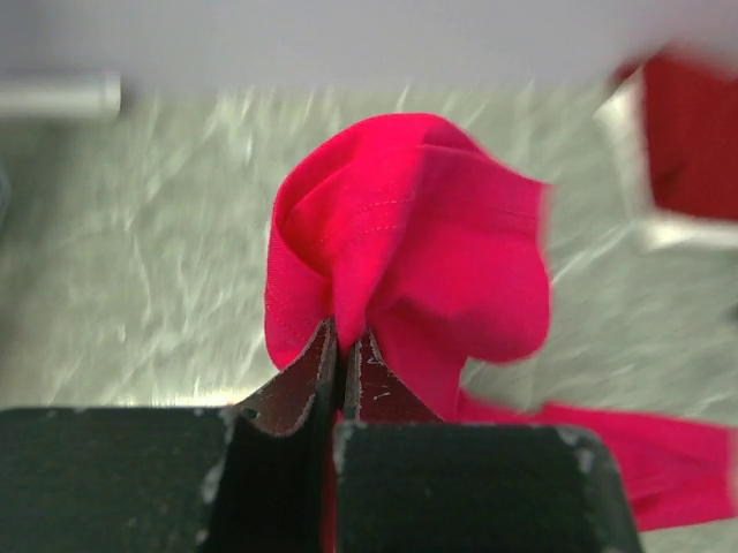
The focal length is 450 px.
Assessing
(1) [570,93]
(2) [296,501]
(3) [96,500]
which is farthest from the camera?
(1) [570,93]

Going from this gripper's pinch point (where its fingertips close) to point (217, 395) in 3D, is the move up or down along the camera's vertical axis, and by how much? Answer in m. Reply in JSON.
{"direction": "down", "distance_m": 0.088}

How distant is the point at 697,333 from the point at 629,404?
0.114 metres

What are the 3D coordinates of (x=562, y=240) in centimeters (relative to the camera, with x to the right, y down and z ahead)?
(21.1, -4.2, 48.6)

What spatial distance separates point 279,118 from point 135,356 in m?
0.296

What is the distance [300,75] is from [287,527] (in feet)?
1.713

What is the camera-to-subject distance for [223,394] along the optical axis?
41.0 centimetres

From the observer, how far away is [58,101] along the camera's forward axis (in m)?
0.472

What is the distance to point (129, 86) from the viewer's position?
497 mm

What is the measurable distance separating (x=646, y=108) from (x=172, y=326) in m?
0.561

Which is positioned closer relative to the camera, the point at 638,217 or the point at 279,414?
the point at 279,414

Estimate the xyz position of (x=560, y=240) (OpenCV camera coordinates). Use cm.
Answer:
(20.9, -4.2, 48.6)

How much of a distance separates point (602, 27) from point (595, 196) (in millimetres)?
181

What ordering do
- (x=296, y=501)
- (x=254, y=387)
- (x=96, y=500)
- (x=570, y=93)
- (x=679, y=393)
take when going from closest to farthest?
1. (x=96, y=500)
2. (x=296, y=501)
3. (x=254, y=387)
4. (x=679, y=393)
5. (x=570, y=93)

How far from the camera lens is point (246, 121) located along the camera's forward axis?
0.506 m

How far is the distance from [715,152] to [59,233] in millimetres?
691

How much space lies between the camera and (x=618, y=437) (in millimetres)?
418

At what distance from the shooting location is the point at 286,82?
1.683ft

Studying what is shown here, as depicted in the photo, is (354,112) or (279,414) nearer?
(279,414)

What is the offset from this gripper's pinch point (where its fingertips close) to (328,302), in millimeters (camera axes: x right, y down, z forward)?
(-7, -10, 1)

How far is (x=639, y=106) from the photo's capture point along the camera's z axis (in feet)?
1.678

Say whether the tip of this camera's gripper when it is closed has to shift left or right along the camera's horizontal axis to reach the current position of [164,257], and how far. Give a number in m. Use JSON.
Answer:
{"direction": "left", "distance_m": 0.197}

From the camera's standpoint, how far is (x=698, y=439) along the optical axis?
420mm

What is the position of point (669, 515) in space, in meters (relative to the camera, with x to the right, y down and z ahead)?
(0.268, 0.210, 0.396)

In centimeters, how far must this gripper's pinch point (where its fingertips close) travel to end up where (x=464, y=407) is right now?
28.8

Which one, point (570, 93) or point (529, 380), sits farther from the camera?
point (570, 93)

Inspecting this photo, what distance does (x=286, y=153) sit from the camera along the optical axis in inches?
19.55
